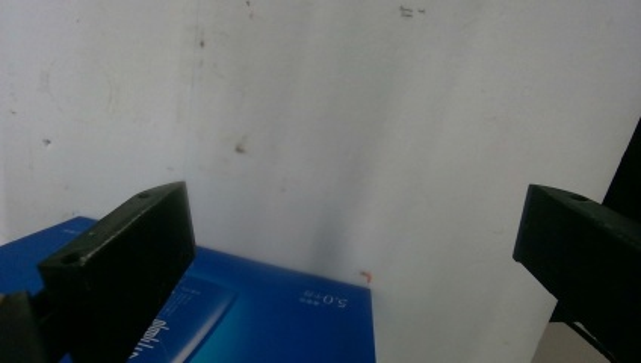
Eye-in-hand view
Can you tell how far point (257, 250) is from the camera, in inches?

10.2 inches.

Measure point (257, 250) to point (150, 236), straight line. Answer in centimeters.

18.8 centimeters.

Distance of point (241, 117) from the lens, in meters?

0.235 meters.

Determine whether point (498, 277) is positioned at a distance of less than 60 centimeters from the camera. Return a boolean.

True

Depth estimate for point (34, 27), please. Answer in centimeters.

23.3 centimeters.

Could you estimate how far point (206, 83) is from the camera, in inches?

9.1 inches.

